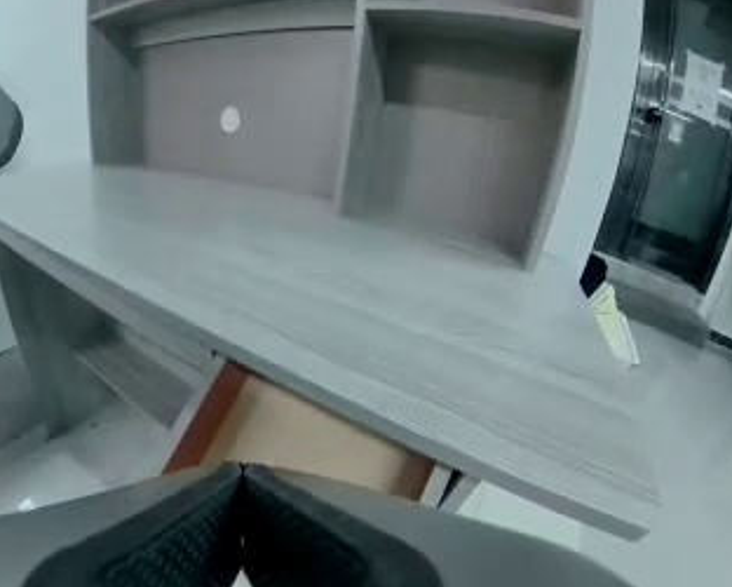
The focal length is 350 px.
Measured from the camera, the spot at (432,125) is 53 cm away.
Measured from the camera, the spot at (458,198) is 55 cm away.
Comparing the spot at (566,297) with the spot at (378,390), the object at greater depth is the spot at (566,297).
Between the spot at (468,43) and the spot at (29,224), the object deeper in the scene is the spot at (468,43).
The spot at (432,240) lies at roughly 47 cm from the camera.
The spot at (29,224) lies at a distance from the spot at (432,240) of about 50 cm.
